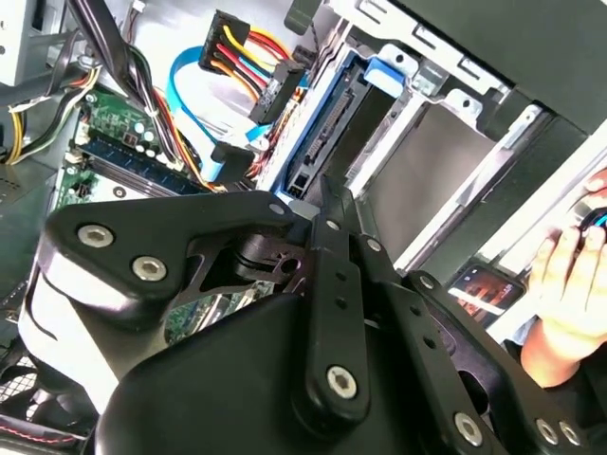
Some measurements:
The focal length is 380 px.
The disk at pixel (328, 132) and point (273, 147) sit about 0.086 metres from each other.
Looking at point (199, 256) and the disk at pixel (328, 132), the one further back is the disk at pixel (328, 132).
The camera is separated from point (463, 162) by 0.212 metres.
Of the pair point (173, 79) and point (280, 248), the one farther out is point (173, 79).
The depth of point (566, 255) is 0.360 metres.
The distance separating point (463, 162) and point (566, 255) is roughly 0.231 metres.
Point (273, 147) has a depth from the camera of 0.254 metres.
